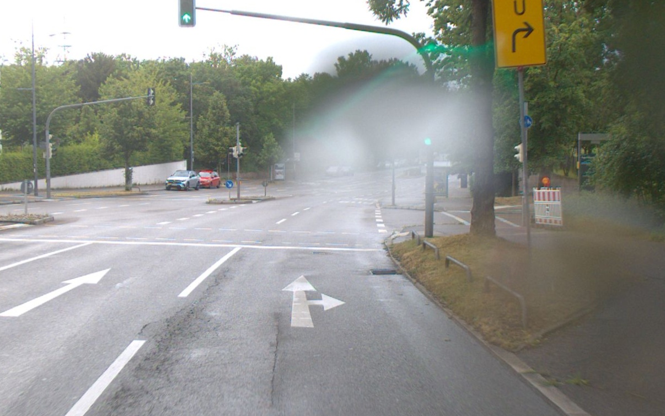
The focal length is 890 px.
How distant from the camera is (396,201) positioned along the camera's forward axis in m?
49.5

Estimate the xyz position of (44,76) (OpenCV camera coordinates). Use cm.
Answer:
(-2163, -938, 6579)

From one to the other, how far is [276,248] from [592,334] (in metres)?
11.5

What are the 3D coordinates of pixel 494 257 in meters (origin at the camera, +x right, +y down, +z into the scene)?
(2.62, 0.77, 14.58)

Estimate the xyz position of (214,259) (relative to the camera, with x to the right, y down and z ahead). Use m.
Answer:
(-2.21, 0.92, 16.62)

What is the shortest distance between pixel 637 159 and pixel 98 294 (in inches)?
593

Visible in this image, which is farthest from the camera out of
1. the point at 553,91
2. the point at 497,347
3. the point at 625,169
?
the point at 553,91

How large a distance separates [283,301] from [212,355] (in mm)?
3434

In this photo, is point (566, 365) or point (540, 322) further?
point (540, 322)

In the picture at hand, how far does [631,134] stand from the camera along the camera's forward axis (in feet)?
71.5

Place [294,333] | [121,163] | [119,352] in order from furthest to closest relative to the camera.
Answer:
[121,163], [294,333], [119,352]

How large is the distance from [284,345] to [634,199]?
56.3 ft

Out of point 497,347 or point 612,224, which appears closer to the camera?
point 497,347

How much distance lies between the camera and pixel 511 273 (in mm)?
11381

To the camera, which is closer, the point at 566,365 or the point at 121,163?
the point at 566,365

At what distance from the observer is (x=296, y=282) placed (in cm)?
1339

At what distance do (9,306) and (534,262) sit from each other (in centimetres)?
767

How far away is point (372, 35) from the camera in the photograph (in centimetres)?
2292

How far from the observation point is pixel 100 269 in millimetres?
14522

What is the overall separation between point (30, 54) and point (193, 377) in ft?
203

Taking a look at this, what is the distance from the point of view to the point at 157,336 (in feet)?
28.6

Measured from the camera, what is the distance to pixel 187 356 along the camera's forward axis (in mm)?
7833

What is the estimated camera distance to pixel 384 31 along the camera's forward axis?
22886 millimetres
